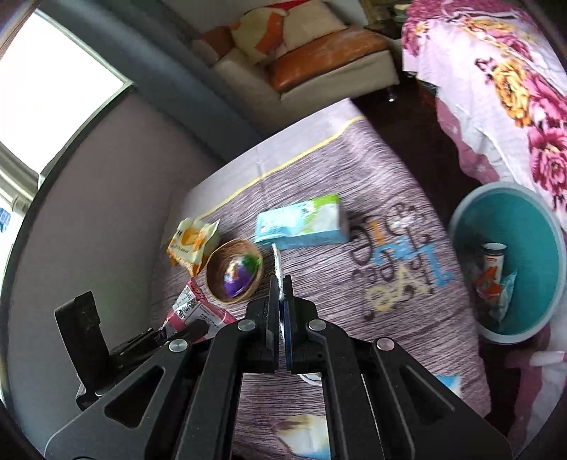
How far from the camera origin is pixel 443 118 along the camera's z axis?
0.492m

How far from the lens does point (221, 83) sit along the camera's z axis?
0.853 meters

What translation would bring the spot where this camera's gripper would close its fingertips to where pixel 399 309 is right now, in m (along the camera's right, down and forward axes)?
(0.126, 0.050, 0.065)

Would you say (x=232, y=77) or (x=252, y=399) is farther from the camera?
(x=232, y=77)

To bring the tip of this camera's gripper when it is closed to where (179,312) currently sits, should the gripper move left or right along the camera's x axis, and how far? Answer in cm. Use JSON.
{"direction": "left", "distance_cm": 10.9}

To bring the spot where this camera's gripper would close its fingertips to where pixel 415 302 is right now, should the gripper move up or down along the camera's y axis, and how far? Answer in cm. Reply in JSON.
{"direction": "down", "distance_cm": 4.2}

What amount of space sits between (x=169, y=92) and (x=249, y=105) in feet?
1.411

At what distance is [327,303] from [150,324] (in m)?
0.457

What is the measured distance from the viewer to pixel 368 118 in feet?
3.418

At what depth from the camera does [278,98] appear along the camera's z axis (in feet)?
3.254

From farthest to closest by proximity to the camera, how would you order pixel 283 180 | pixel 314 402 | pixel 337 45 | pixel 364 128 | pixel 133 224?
pixel 337 45, pixel 133 224, pixel 283 180, pixel 364 128, pixel 314 402

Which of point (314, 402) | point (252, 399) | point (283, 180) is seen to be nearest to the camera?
point (314, 402)

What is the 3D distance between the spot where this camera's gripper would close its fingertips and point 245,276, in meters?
0.182

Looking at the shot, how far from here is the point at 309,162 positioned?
1.232 ft

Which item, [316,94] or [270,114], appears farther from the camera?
[270,114]

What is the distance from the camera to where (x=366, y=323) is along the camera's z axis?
0.683 ft

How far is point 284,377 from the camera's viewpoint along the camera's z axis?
0.223 m

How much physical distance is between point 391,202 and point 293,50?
4.371 ft

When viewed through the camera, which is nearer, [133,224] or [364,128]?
[364,128]

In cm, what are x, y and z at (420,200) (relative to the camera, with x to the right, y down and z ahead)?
(17.4, -3.4, 23.0)

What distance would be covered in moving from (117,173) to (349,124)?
65.1 cm

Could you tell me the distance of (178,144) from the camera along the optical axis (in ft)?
2.632

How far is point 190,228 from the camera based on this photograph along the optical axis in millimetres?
405

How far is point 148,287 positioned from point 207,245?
331mm

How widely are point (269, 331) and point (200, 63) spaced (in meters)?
1.109

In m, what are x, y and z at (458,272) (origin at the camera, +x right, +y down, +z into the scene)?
(0.198, 0.050, 0.179)

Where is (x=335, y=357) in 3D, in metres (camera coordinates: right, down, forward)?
(0.018, 0.042, 0.061)
